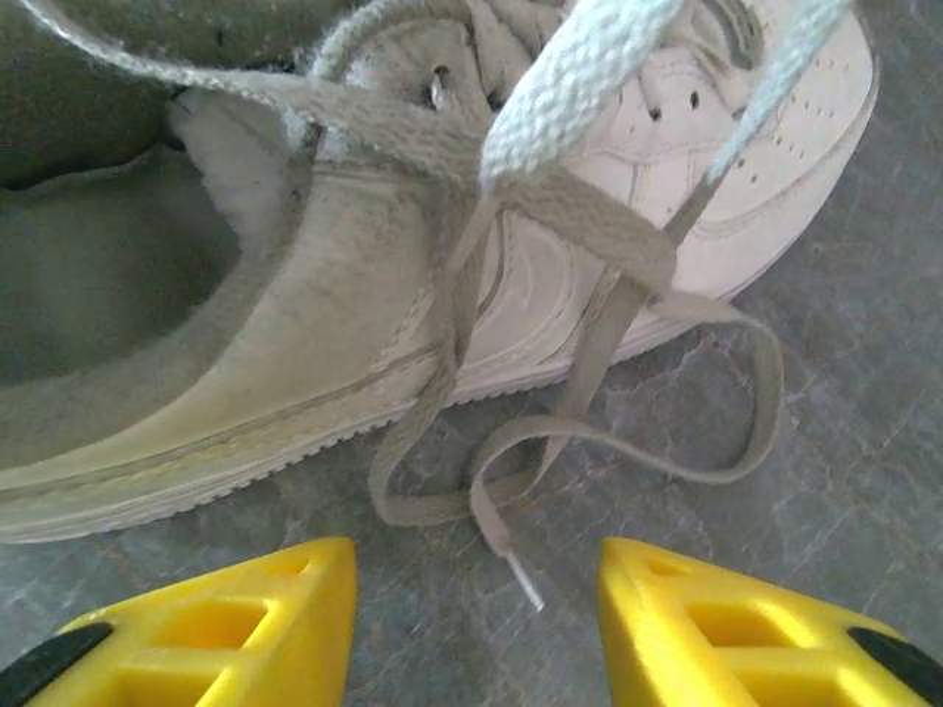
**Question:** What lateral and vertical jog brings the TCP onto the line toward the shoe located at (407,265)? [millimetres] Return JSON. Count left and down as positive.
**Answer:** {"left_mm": 10, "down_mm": -47}

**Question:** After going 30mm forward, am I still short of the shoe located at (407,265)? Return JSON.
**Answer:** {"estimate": false}

